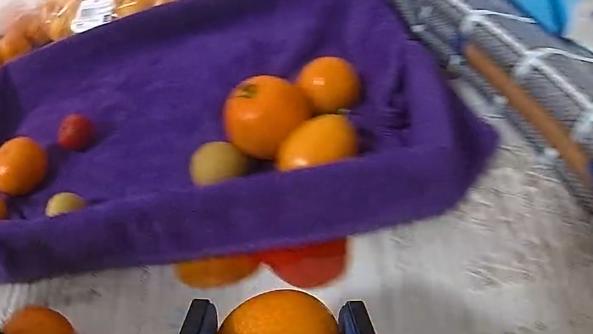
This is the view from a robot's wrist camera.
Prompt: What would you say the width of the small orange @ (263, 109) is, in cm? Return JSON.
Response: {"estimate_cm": 4}

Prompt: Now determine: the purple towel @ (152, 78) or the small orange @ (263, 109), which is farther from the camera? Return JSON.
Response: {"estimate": "purple towel"}

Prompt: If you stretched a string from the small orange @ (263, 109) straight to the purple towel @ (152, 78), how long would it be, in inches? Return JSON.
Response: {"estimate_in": 6}

